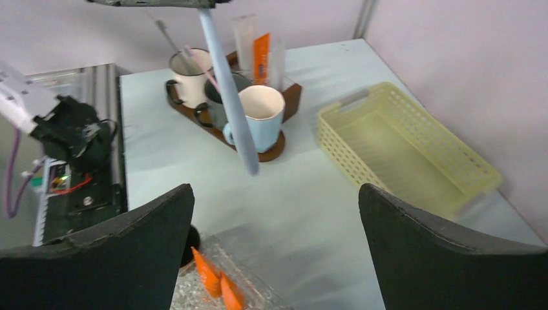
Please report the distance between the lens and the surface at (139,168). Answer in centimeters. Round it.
around 54 centimeters
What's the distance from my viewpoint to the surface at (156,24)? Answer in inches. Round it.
around 27 inches
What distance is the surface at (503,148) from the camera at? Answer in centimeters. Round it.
around 56 centimeters
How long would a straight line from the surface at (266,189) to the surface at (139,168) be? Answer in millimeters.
around 253 millimeters
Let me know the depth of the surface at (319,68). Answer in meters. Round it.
around 0.76 meters
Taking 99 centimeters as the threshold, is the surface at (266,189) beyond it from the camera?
no
